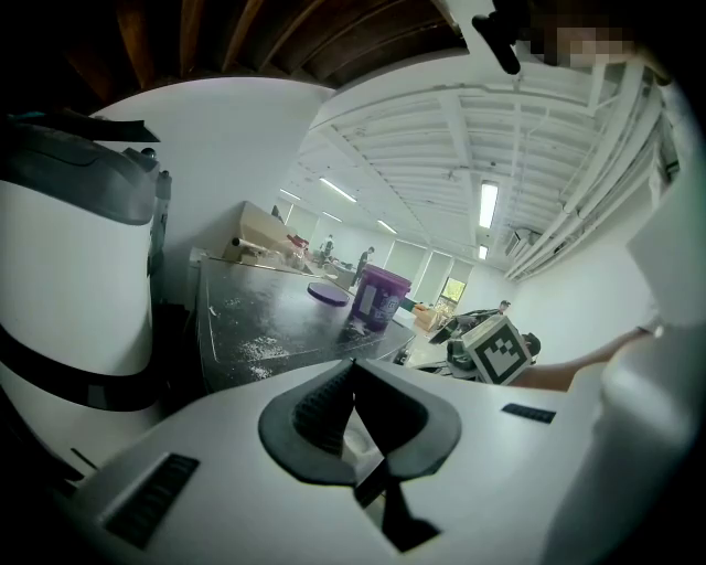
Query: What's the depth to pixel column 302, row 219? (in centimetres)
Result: 483.2 centimetres
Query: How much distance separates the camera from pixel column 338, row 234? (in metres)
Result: 4.743 metres
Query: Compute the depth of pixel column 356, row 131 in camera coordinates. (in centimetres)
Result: 187.2 centimetres
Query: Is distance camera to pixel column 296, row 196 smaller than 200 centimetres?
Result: No
